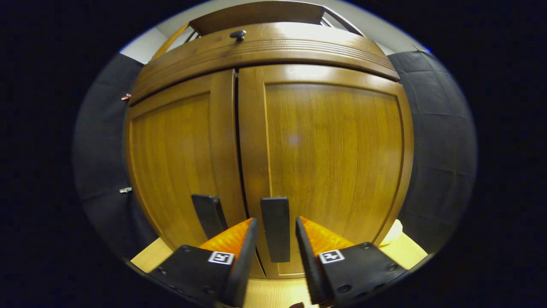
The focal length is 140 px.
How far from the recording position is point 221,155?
0.530 ft

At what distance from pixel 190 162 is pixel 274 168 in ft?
0.388

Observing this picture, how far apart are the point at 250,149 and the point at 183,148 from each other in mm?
99

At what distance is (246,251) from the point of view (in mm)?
76

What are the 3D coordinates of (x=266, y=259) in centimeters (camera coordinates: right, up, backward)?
(-1.5, -21.8, -18.9)

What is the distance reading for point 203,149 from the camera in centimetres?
16.2

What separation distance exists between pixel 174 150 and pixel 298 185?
0.605 ft

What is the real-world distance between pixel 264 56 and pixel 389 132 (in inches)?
8.68

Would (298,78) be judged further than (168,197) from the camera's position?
No

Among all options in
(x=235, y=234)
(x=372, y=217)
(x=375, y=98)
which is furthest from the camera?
(x=372, y=217)

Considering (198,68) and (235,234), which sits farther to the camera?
(198,68)

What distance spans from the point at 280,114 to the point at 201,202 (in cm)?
15.3

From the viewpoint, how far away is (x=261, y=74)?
14.1 cm

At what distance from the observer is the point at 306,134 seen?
152 mm

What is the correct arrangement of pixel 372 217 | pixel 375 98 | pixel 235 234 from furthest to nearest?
pixel 372 217 → pixel 375 98 → pixel 235 234

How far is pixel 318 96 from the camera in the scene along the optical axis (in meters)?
0.143

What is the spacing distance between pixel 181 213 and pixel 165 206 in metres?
0.041

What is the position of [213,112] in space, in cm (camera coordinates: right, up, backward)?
(-7.8, 6.5, -15.4)

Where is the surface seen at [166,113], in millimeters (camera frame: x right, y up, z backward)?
(-166, 77, -151)

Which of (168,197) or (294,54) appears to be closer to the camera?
(294,54)

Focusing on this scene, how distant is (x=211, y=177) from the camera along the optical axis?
168mm

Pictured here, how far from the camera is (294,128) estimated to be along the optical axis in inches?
5.96

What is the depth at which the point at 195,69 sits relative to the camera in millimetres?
141
